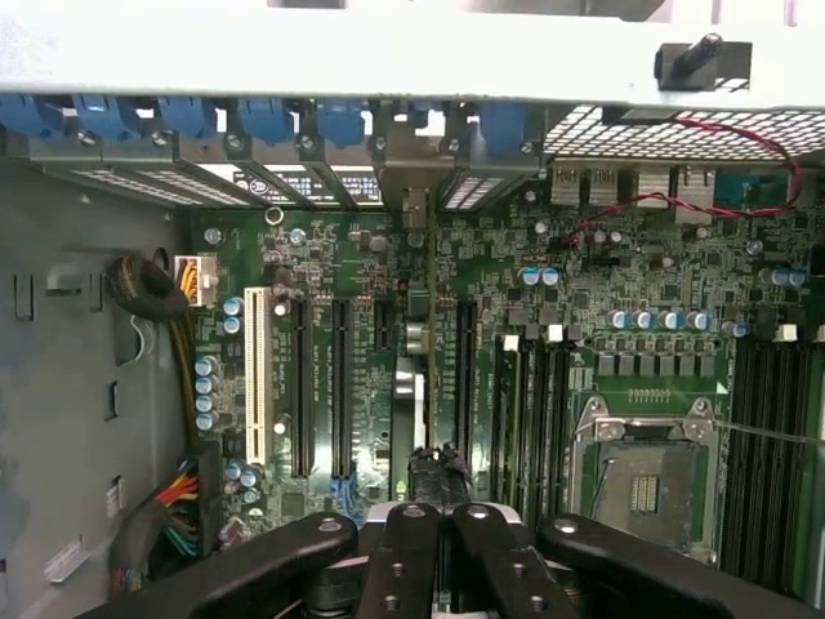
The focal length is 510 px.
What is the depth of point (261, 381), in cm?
24.3
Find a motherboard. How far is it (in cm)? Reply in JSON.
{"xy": [569, 360], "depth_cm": 25.4}
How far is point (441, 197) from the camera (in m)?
0.21
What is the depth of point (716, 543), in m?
0.27
